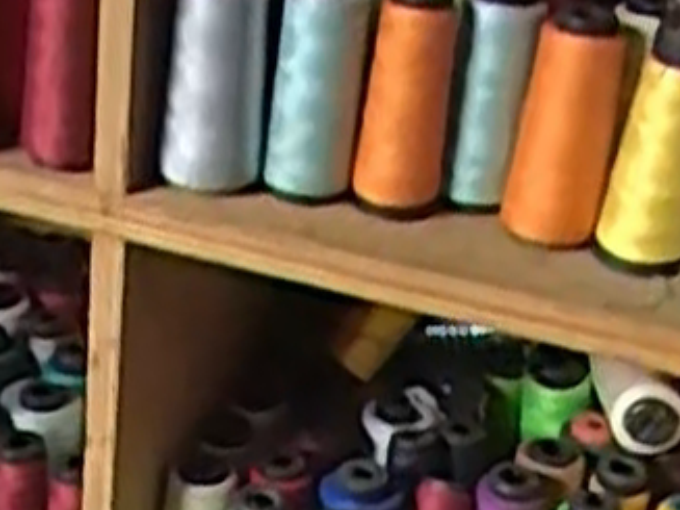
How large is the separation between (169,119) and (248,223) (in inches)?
2.61

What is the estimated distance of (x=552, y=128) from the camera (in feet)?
2.415

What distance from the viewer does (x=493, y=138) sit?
2.467 ft

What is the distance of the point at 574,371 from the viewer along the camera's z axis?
101.5 cm

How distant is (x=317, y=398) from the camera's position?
3.182 feet

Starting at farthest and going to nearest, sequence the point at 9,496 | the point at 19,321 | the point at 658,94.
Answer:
the point at 19,321
the point at 9,496
the point at 658,94

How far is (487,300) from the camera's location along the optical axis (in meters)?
0.715

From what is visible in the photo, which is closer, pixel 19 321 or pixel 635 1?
pixel 635 1

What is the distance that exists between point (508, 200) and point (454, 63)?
72 mm

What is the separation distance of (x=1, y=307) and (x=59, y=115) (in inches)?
14.23

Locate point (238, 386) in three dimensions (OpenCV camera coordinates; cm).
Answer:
(-6.4, 8.2, 96.1)

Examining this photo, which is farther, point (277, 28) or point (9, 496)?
point (9, 496)

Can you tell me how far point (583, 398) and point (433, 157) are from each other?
0.301m

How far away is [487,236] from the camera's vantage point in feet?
2.499

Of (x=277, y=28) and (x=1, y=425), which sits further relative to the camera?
(x=1, y=425)

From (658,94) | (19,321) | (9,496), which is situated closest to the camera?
(658,94)

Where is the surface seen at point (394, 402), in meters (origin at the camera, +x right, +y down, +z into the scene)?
(0.034, 0.092, 0.965)

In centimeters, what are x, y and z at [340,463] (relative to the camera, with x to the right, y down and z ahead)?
(0.0, 12.3, 90.8)

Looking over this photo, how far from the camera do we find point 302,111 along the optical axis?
0.742 m

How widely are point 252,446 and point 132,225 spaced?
0.238 meters

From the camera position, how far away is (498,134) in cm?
75.0

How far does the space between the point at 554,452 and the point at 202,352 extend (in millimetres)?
254

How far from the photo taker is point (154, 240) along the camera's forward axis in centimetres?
75.3
